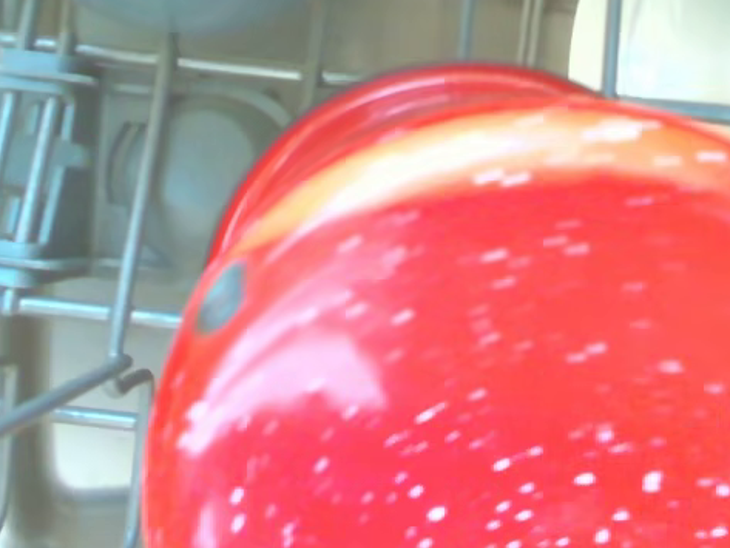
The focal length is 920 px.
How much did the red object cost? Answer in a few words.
Can't tell from the photo.

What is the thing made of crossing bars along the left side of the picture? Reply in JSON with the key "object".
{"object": "wire rack"}

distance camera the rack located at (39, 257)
7.5 inches

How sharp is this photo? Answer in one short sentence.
The photo is blurry, with soft edges and smeared highlights.

